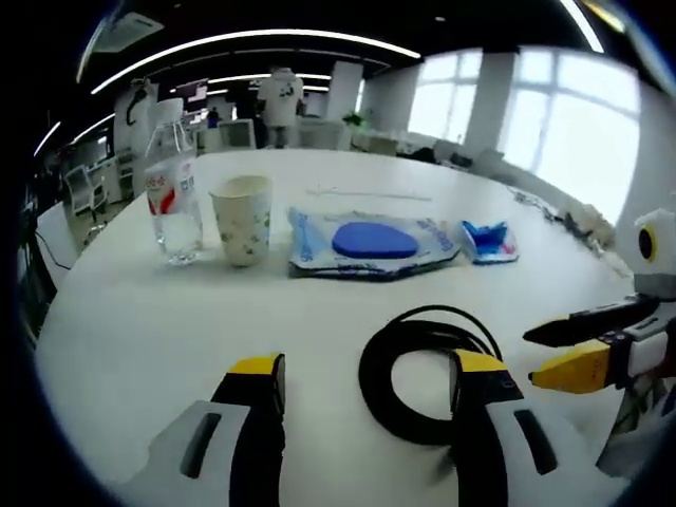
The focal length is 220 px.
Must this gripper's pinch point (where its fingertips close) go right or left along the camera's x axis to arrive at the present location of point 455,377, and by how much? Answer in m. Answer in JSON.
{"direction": "right", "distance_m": 0.046}

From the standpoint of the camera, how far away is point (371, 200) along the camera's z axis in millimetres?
433

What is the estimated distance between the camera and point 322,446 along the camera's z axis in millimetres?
95

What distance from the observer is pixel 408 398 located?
0.423 ft

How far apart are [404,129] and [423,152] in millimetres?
2288

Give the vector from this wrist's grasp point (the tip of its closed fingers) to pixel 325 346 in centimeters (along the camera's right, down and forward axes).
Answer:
(-2.3, 1.4, 3.2)

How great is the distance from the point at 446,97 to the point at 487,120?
3.592ft

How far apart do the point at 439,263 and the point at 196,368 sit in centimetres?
28.1

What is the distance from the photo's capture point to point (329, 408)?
4.60 inches

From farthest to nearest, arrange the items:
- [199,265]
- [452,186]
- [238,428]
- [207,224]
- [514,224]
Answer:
[452,186] > [514,224] > [207,224] > [199,265] > [238,428]

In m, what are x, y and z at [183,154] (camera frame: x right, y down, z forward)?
(-0.171, -0.101, 0.147)

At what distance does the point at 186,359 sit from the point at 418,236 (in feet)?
1.001

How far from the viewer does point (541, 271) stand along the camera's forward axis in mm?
316

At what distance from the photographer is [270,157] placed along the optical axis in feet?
2.221

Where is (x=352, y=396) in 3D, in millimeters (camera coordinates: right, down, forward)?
(-5, 89, 127)

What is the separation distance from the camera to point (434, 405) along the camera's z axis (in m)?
0.126

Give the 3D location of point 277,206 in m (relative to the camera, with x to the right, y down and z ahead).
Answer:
(-0.139, -0.089, 0.348)

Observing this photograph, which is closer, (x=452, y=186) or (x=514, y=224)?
(x=514, y=224)

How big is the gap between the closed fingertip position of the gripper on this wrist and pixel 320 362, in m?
0.039

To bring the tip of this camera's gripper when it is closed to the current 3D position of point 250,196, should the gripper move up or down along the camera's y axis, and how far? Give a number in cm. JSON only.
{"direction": "up", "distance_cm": 10.4}

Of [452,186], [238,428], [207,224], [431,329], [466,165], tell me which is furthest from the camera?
[466,165]

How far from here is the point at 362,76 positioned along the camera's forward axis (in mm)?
4384

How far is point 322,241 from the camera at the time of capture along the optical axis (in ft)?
0.848

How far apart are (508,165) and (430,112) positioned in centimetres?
203.6

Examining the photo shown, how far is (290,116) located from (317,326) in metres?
2.491

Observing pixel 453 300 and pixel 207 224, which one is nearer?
pixel 453 300
